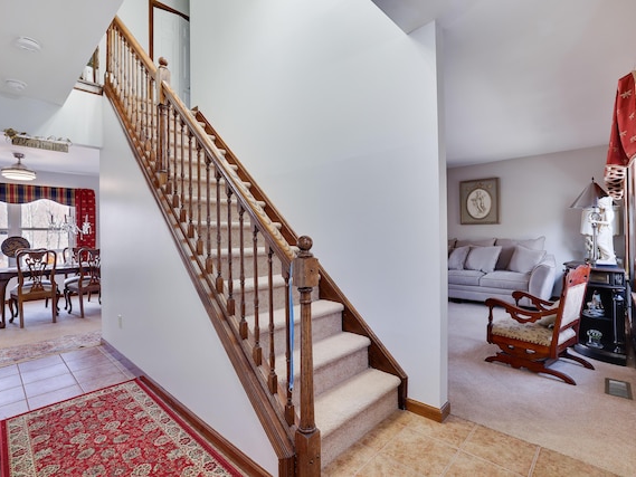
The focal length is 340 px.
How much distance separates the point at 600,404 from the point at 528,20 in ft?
8.37

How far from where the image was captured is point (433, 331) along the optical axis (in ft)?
6.89

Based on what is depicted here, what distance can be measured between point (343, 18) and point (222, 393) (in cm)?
265

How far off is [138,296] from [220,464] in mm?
1546

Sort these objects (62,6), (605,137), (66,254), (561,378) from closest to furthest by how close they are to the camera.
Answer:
(62,6) < (561,378) < (605,137) < (66,254)

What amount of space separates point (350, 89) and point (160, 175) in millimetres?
1537

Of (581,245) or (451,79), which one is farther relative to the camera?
(581,245)

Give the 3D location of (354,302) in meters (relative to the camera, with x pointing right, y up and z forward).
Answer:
(0.27, -0.47, 2.50)

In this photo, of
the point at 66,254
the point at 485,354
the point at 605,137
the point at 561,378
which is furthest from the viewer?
the point at 66,254

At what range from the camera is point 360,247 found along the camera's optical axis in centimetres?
244

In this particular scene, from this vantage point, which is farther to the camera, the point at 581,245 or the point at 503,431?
the point at 581,245

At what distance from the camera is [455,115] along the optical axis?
12.7 feet

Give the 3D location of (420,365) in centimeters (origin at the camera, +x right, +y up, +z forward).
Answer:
(65, -80, 216)

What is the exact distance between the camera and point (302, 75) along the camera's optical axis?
9.33 ft

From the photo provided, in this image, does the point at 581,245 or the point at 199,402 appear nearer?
the point at 199,402

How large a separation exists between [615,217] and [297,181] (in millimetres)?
4655

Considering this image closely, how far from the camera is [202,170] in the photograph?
3412 mm

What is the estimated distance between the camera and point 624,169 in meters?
2.99

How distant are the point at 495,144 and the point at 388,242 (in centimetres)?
386

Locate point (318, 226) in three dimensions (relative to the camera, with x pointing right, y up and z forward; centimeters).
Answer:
(0, 10, 273)

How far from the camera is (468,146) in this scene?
5.23m

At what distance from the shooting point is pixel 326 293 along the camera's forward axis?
2.66m

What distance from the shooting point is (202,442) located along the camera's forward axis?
1.90m
